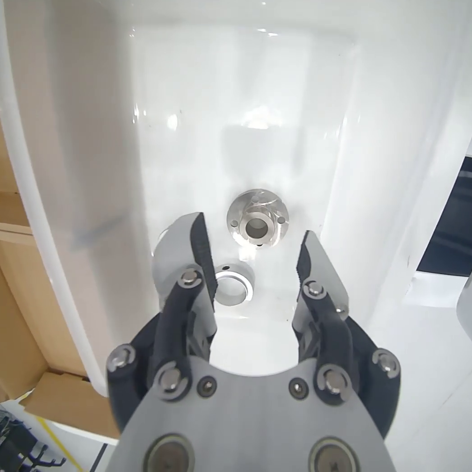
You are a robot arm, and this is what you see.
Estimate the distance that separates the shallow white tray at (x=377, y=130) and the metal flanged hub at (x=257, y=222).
12.0 centimeters.
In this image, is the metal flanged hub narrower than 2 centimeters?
No.
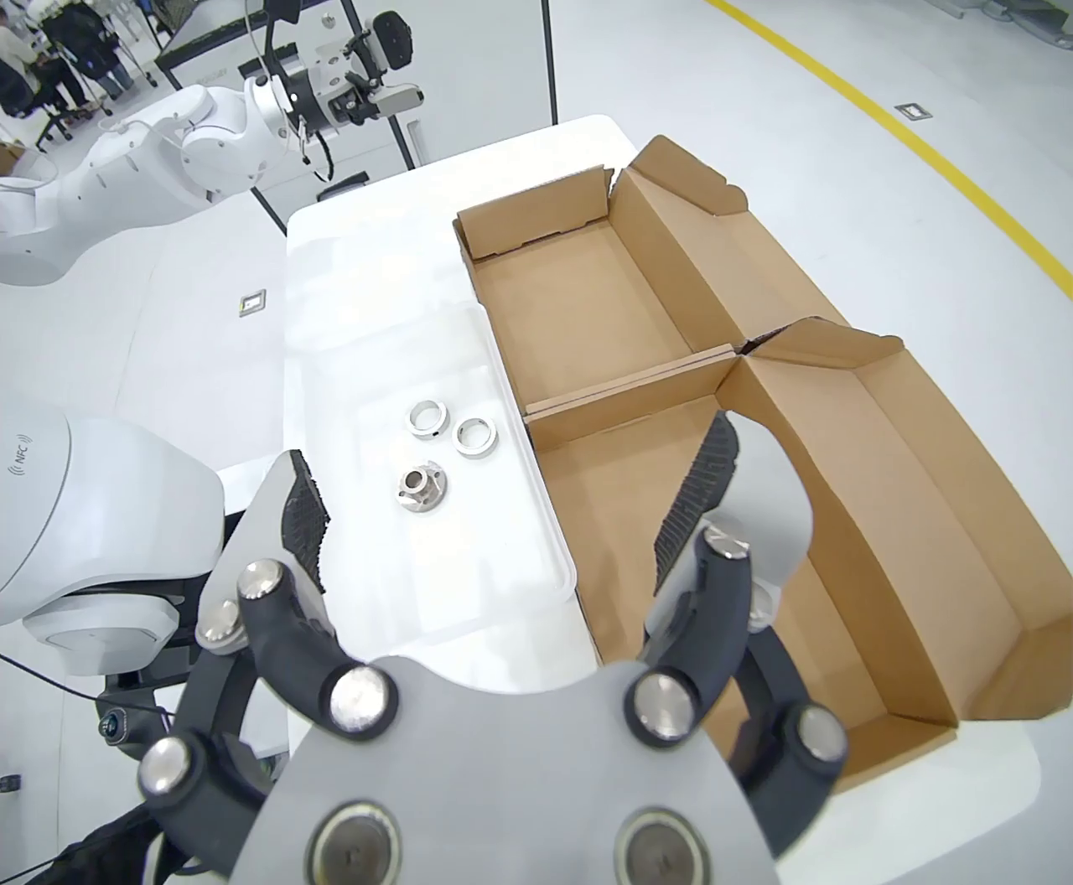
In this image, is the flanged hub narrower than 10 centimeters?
Yes.
